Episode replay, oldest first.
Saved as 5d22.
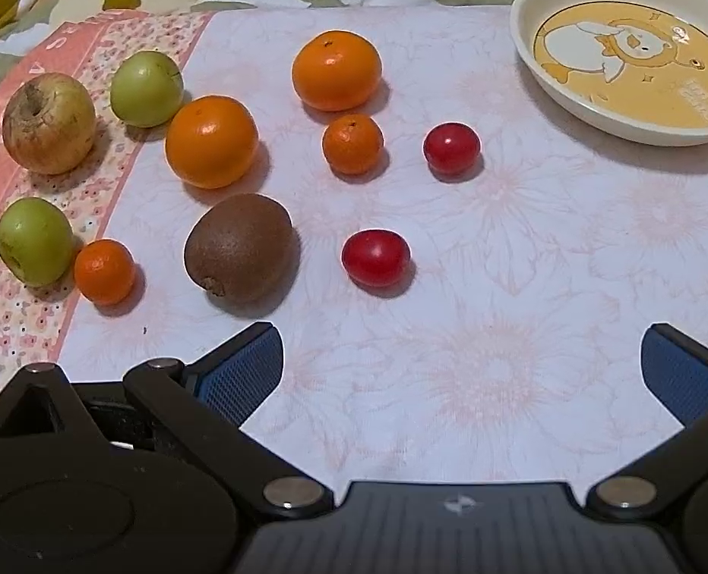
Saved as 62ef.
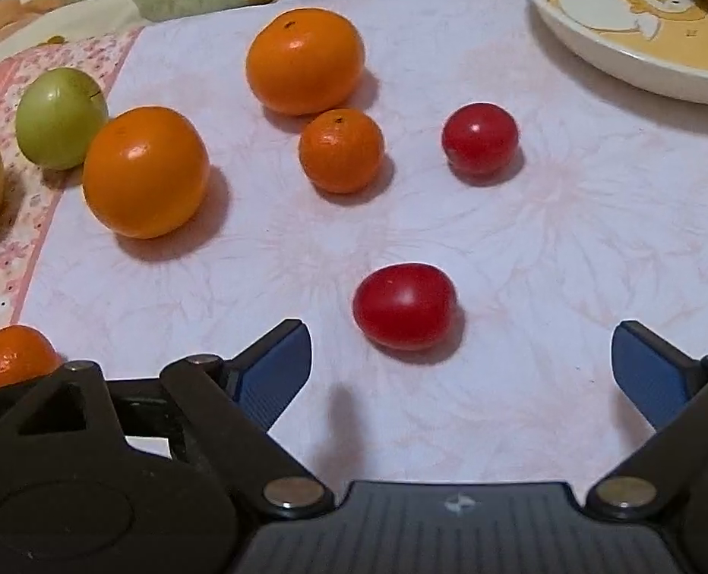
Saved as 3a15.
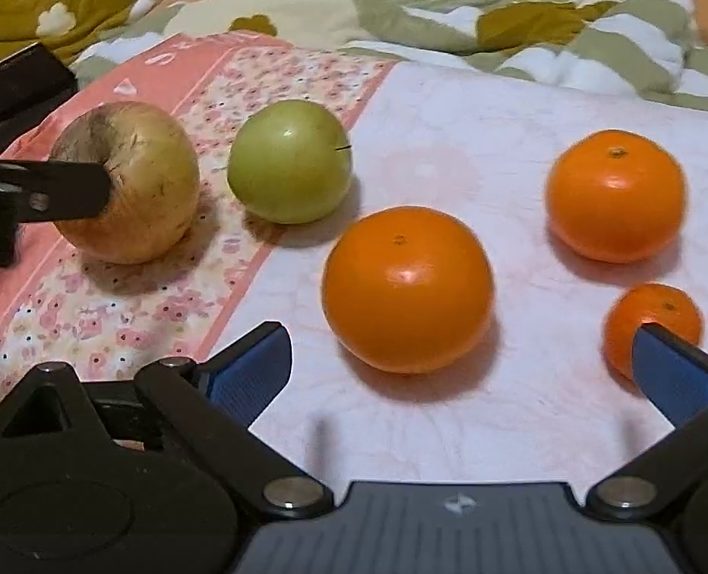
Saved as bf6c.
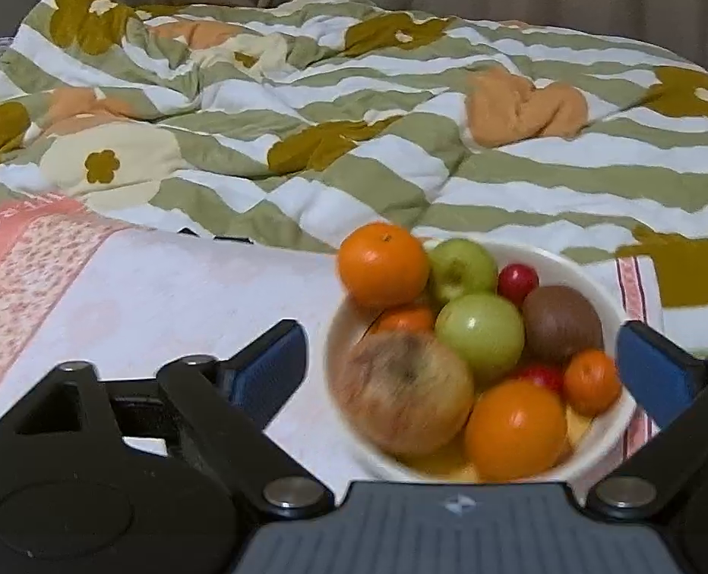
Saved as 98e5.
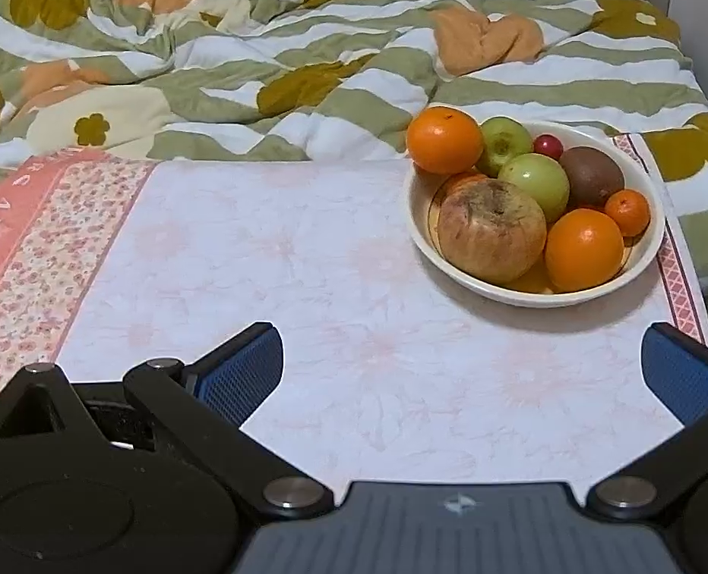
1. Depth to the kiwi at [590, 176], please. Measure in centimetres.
39.9 cm
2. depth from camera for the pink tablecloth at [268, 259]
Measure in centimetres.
43.7 cm
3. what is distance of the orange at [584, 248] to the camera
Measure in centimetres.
34.4 cm
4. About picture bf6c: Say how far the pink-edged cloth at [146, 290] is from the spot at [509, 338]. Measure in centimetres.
29.2 cm
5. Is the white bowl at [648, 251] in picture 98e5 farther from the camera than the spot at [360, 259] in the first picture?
Yes
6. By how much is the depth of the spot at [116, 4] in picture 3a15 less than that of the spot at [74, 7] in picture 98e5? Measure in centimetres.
20.7 cm
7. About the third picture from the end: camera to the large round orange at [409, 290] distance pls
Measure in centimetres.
17.3 cm
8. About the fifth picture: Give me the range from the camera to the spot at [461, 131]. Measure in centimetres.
40.3 cm
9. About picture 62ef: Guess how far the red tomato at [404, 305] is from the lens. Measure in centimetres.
18.3 cm
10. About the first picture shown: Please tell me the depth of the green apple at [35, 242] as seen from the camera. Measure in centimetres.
29.6 cm
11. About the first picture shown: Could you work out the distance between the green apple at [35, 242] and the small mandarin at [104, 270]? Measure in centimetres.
5.2 cm
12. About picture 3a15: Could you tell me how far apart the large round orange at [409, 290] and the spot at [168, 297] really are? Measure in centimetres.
11.7 cm
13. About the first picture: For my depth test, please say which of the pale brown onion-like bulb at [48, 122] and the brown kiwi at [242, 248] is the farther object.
The pale brown onion-like bulb
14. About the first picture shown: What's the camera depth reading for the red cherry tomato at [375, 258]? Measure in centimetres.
28.3 cm
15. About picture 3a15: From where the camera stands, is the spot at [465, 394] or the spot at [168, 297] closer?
The spot at [465, 394]
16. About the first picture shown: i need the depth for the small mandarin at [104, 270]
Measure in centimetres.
29.4 cm
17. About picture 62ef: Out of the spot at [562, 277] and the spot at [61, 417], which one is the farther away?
The spot at [562, 277]
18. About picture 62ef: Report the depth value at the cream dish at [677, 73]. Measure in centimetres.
20.3 cm
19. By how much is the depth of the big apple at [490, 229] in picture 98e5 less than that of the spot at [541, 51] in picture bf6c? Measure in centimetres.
72.2 cm
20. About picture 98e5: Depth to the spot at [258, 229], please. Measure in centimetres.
45.8 cm
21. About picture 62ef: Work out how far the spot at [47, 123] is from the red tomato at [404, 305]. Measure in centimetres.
20.5 cm
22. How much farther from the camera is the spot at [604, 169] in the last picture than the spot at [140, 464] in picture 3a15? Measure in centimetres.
33.4 cm
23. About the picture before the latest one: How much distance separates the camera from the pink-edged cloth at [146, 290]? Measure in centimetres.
45.1 cm
